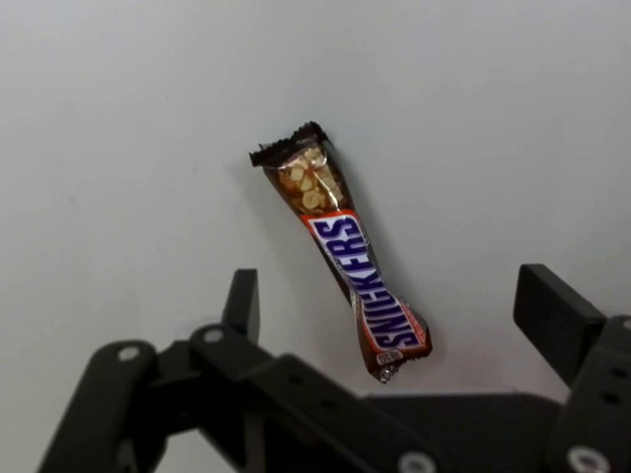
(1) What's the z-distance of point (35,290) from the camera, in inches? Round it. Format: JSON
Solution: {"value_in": 10}
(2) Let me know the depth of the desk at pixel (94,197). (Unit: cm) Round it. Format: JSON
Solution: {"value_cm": 23}
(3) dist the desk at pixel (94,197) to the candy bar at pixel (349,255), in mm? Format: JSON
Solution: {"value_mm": 128}
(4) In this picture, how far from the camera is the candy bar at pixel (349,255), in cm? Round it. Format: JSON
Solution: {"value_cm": 21}
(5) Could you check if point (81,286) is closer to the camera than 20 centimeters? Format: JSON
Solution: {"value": false}
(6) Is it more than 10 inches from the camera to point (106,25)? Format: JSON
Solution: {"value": false}
